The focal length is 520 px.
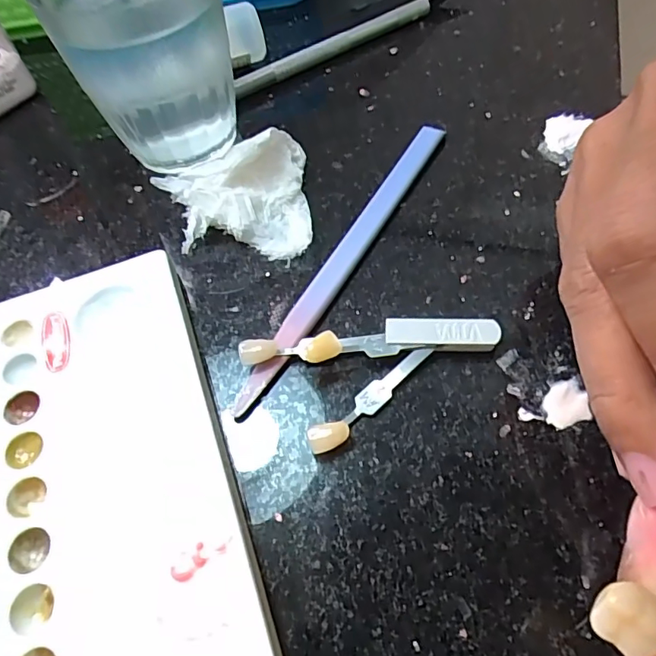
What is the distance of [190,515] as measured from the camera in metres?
0.128

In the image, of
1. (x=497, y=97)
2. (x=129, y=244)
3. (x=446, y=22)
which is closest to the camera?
(x=129, y=244)

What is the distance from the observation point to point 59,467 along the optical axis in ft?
0.457

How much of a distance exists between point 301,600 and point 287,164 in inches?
5.73

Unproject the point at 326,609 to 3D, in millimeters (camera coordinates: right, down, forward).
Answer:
(0, 68, 125)

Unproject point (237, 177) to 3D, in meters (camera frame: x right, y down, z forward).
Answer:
(-0.033, -0.055, 0.189)

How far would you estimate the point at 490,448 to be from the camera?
142 mm

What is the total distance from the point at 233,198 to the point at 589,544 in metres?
0.151

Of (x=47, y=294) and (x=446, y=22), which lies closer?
(x=47, y=294)

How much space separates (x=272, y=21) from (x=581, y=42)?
158mm

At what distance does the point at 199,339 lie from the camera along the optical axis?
0.557ft

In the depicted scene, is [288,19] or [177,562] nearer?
[177,562]

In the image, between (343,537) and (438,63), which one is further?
(438,63)

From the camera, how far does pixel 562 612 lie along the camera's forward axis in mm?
119

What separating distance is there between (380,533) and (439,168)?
0.135 metres

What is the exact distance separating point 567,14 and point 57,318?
0.857 feet

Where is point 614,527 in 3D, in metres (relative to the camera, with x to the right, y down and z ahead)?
(0.071, 0.049, 0.128)

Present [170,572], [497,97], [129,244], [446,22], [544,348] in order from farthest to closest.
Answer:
[446,22]
[497,97]
[129,244]
[544,348]
[170,572]

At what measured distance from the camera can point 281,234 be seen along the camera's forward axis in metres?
0.189

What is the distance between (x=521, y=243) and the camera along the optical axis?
7.01 inches

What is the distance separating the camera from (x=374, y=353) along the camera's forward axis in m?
0.155

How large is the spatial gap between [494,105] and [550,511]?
0.165 meters

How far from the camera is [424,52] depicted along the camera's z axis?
9.54 inches
